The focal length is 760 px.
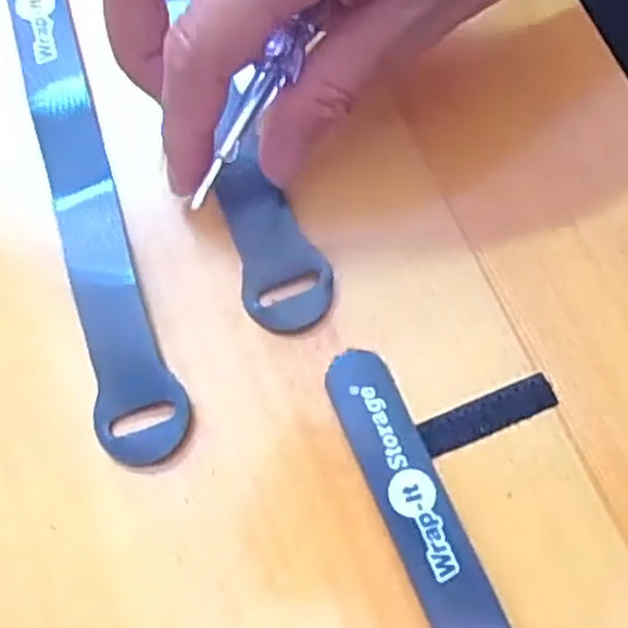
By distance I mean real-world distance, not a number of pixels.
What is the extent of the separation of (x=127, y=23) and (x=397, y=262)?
0.332 ft

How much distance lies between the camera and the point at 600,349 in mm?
226

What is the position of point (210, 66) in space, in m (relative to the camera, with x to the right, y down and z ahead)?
(-0.026, -0.063, 0.195)

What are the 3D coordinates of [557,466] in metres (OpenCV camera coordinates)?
(0.069, 0.044, 0.216)

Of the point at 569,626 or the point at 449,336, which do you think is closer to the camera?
the point at 569,626

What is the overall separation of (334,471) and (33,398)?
0.296 ft

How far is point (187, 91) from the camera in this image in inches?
7.85

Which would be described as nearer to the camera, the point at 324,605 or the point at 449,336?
the point at 324,605

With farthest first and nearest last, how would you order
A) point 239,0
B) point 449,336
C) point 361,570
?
point 449,336 > point 361,570 > point 239,0

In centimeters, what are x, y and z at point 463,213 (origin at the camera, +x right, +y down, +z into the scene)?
(4.7, -3.1, 23.9)

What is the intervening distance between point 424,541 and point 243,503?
51 mm

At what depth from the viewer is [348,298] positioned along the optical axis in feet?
0.751

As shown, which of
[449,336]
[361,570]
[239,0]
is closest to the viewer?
[239,0]

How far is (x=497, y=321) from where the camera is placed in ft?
0.748

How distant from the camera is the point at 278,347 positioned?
8.88 inches

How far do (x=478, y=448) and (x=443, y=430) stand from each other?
0.036 ft

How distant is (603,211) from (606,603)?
11.6 centimetres

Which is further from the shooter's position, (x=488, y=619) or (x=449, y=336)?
(x=449, y=336)

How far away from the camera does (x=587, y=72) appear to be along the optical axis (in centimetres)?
25.4

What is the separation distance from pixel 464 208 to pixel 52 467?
145 mm

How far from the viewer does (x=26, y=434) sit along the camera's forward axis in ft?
0.722

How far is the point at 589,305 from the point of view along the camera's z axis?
23.0 centimetres

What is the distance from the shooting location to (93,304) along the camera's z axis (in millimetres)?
226
